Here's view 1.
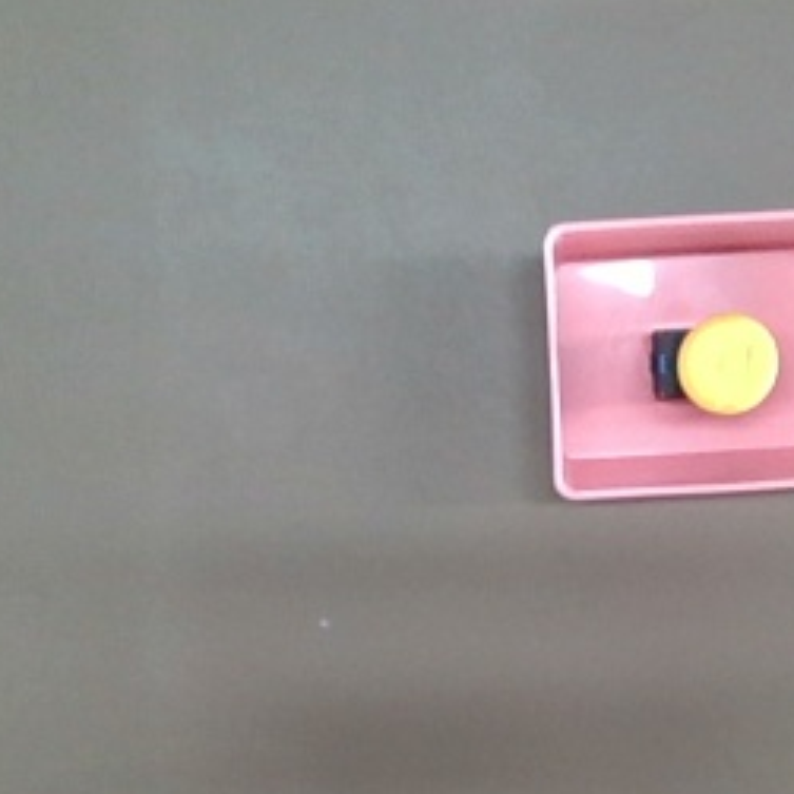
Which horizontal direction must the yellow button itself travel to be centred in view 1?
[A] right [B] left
B
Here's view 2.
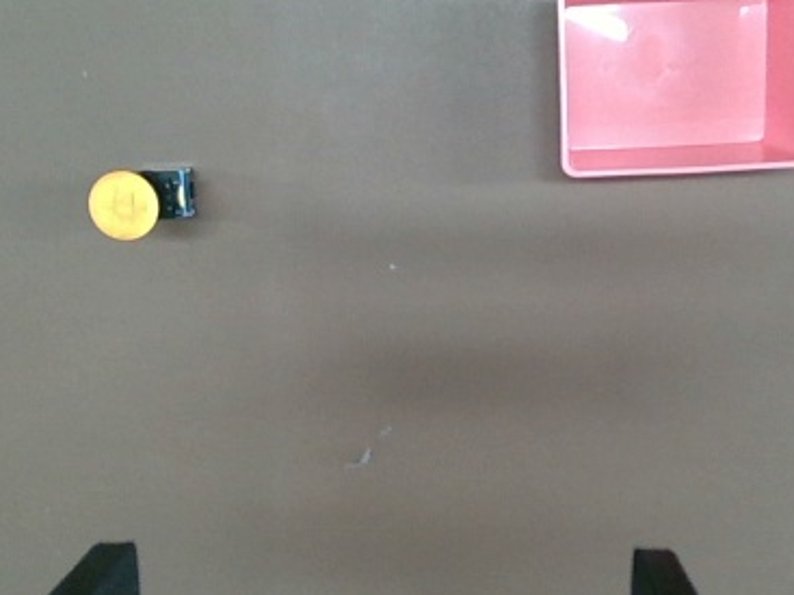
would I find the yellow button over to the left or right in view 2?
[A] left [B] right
A
